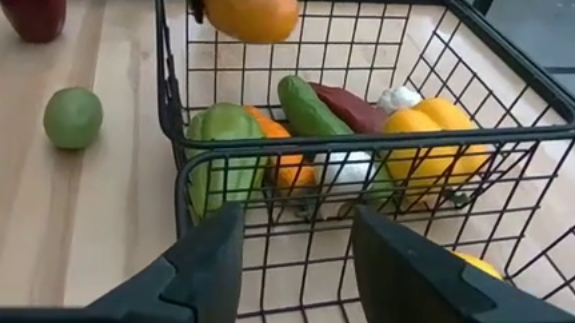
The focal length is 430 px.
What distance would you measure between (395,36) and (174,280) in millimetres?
620

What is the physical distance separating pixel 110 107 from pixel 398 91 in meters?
0.29

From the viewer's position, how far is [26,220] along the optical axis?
31.5 centimetres

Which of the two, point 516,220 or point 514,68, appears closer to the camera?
point 516,220

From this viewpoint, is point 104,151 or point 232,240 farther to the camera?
point 104,151

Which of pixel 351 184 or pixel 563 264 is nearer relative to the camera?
pixel 351 184

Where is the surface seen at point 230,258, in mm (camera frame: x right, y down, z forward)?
(-11, 18, 81)

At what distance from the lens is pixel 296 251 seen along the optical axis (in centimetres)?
34.0

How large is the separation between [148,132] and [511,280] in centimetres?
33.4

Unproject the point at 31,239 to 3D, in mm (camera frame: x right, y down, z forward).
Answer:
(-187, 57, 306)

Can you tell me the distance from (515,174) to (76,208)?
0.41 m

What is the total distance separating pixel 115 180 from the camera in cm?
35.7

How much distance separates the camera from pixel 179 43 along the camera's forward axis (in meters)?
0.53

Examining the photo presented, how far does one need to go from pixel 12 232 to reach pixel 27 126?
0.395ft

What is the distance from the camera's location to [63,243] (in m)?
0.31

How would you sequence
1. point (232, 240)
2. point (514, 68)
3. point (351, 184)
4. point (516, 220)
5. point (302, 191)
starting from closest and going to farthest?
point (232, 240), point (351, 184), point (302, 191), point (516, 220), point (514, 68)

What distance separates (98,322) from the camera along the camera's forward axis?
0.114 ft

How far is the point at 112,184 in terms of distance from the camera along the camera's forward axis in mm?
353

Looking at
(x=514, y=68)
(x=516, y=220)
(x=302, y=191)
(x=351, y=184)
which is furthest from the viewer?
(x=514, y=68)

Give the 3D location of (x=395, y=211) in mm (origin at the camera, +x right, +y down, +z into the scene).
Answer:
(90, 42, 373)

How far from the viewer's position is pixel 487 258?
36.6 centimetres

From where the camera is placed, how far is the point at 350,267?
1.108 ft

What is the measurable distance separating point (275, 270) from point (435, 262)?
10.20 inches
